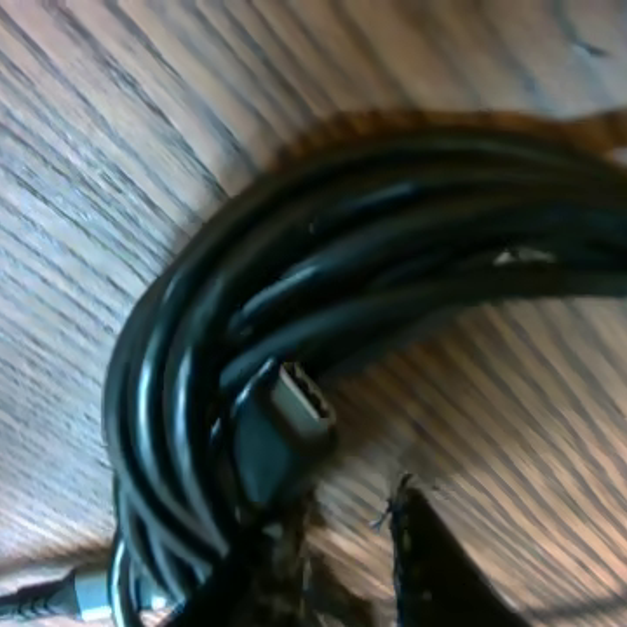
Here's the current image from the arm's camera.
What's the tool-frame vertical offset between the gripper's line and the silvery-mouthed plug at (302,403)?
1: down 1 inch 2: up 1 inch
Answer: 2: up 1 inch
